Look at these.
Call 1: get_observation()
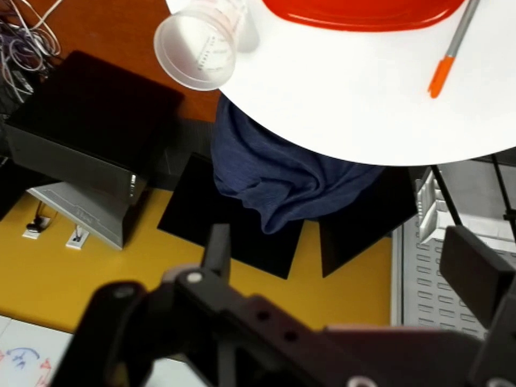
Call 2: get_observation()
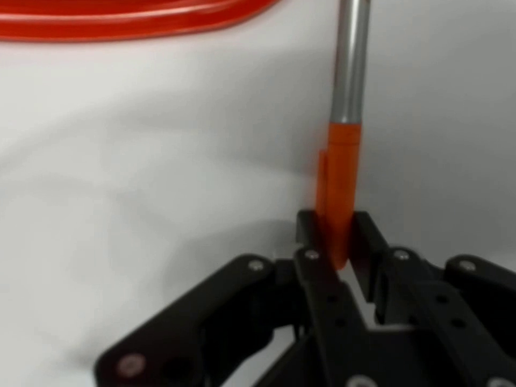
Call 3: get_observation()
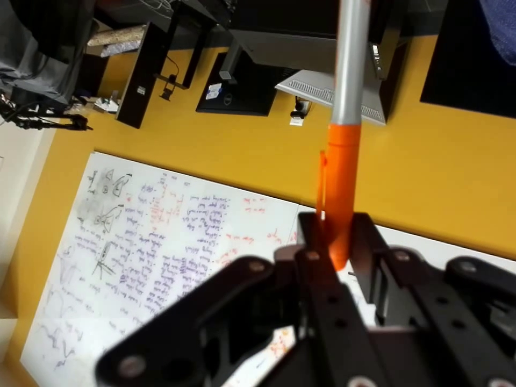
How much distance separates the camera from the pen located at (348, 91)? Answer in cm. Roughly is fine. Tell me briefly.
15 centimetres or so.

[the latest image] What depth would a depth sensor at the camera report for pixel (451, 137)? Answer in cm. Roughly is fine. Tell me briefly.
Roughly 144 centimetres.

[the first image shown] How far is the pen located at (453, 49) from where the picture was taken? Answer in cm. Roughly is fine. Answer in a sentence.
That's 47 centimetres.

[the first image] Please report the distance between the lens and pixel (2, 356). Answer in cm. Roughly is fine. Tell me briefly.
Roughly 157 centimetres.

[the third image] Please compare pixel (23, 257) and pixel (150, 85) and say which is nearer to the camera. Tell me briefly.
Closer: pixel (150, 85)

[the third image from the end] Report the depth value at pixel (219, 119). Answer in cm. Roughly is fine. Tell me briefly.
Estimated at 76 centimetres.

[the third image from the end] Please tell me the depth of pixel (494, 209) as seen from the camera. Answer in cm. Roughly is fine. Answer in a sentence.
I'd estimate 141 centimetres.

